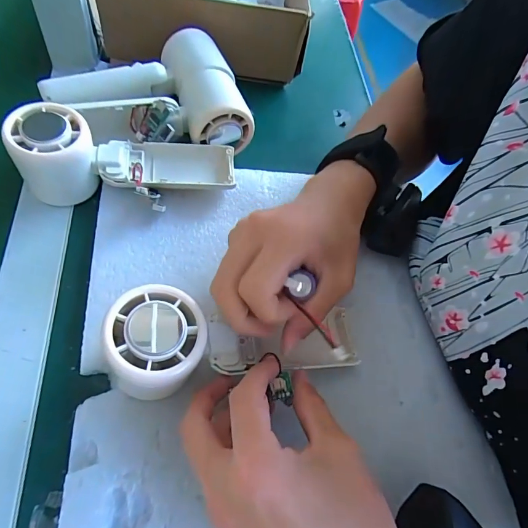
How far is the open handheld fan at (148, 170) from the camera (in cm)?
29.0
